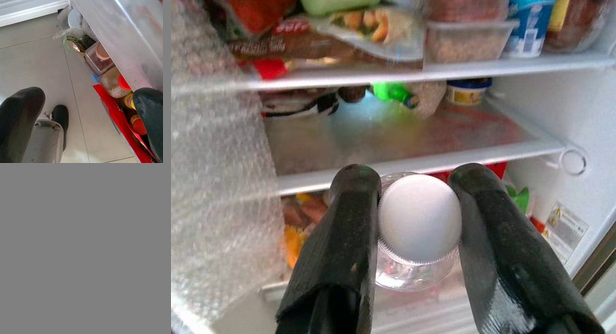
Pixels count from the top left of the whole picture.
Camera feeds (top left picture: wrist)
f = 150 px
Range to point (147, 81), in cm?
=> 10.3 cm
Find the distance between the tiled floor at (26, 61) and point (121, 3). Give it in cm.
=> 63.6 cm
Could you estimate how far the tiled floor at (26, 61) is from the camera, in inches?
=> 25.9 in
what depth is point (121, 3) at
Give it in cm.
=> 8.2 cm
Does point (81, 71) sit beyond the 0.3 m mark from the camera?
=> yes
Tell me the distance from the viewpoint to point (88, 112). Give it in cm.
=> 64.1 cm
